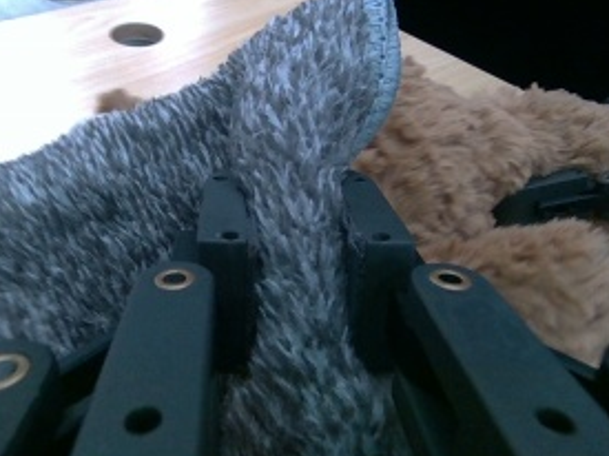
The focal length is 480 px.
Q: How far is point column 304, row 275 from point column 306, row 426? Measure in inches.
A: Approximately 1.0in.
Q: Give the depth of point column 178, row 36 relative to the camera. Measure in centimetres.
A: That's 44.3cm.
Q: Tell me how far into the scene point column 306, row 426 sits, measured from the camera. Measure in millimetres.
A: It's 79mm away.
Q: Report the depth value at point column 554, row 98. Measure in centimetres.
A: The camera is 24.4cm from point column 554, row 98.
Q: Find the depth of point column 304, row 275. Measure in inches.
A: Around 3.4in.
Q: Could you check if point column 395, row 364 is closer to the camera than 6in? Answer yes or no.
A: Yes
